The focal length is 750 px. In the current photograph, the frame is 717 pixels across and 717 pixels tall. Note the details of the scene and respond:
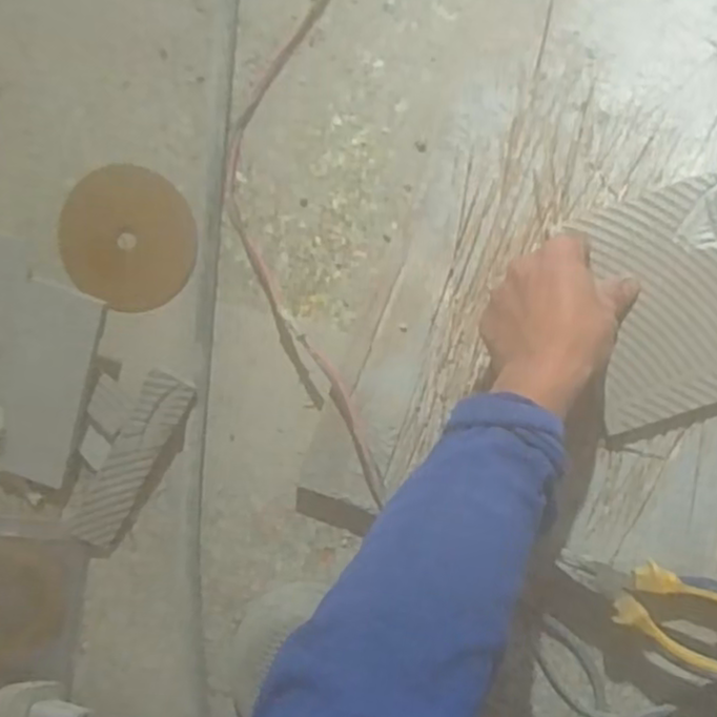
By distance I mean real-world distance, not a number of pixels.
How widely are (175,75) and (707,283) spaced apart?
1.331ft

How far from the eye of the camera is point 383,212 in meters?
0.575

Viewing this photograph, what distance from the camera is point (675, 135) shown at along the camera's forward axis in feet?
1.739

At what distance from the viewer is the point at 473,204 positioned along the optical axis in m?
0.543

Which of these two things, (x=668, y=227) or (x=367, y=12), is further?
(x=367, y=12)

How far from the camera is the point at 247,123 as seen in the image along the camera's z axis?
58.2 centimetres

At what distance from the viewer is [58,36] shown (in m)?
0.604

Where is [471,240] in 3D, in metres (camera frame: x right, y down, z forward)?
(0.080, -0.079, 0.543)

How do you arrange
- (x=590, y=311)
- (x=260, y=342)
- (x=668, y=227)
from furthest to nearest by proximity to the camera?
(x=260, y=342), (x=668, y=227), (x=590, y=311)

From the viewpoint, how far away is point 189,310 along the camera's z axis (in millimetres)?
582

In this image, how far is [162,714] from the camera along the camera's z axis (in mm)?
584

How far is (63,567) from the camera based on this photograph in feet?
1.900

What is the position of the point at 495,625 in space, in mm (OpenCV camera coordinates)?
(59, 115, 306)

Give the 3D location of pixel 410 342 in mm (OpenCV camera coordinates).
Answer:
(38, -9, 546)

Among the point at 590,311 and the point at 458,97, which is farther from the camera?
the point at 458,97

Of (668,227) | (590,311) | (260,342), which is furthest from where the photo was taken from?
(260,342)

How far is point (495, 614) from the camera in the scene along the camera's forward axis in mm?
309

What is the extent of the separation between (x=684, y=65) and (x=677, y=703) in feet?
1.515

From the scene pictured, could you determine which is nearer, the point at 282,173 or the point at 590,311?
the point at 590,311

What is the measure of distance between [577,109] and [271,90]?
0.216 metres

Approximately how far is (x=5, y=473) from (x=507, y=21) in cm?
49.0

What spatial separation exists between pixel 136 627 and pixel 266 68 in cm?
43.1

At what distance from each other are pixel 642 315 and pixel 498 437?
0.674 feet
